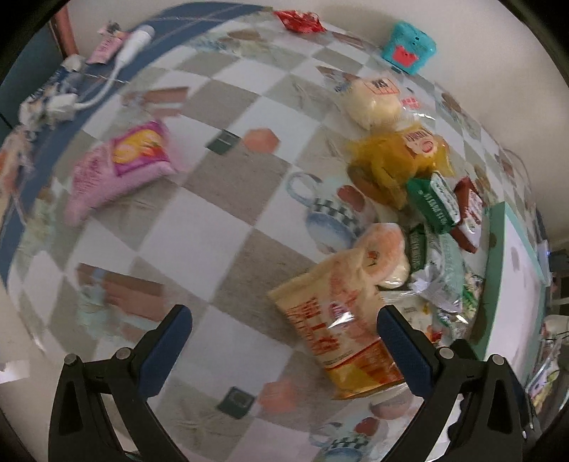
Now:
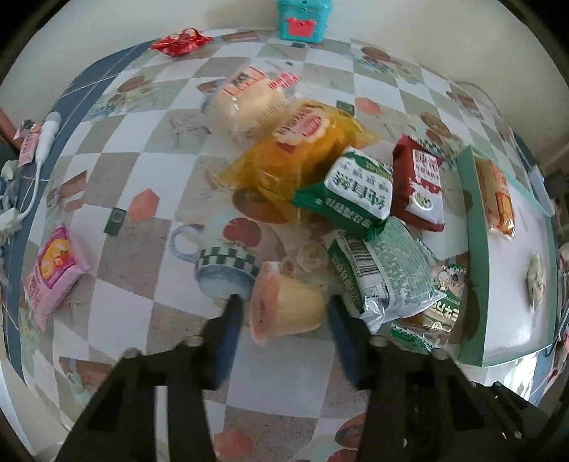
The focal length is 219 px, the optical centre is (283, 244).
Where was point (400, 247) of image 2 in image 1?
[453, 248]
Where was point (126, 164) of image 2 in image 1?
[242, 98]
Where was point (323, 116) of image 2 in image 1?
[434, 143]
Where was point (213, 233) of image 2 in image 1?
[328, 189]
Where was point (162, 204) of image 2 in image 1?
[282, 146]
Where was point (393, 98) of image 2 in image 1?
[458, 144]
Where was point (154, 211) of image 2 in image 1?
[273, 150]
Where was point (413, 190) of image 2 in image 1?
[466, 216]
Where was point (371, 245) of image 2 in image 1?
[441, 237]
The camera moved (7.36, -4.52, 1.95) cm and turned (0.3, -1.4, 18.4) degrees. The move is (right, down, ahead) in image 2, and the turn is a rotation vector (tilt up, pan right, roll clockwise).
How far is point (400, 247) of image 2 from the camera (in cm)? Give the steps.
Match in image 1: (453, 248)
Lens distortion: too large to triangulate
Depth ≈ 12.5 cm
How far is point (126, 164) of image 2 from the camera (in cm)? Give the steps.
Match in image 1: (242, 98)
Lens distortion: too large to triangulate
Depth ≈ 16.1 cm
